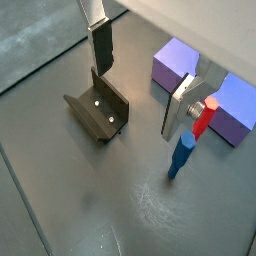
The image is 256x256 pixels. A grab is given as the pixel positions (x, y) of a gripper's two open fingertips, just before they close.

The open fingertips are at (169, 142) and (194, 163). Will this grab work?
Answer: Yes

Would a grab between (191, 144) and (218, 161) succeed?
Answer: No

